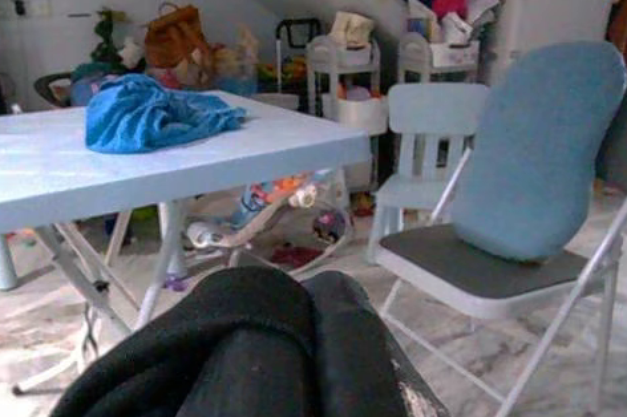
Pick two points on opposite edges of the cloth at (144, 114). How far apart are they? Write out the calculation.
True span ≈ 25.5 cm
Opposite edges: (87, 114), (243, 114)
Span in the image = 243 - 87 = 156 px
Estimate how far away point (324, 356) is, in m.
0.072
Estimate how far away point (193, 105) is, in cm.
92.2
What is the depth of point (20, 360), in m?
1.558
